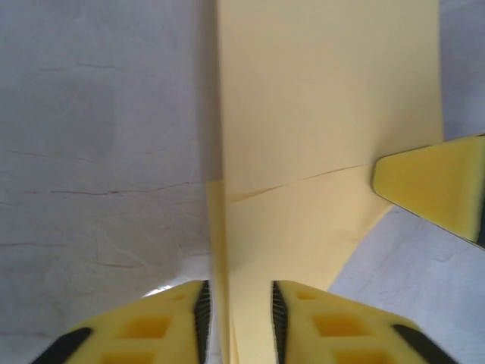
(1) Would moving the gripper 20 mm in its pointing direction leave it still before the yellow paper at x=297, y=231? Answer yes or no.
Solution: Yes
(2) What's the planar correction from the current tool axis to the yellow paper at x=297, y=231?
Solution: Right 24 mm and up 0 mm
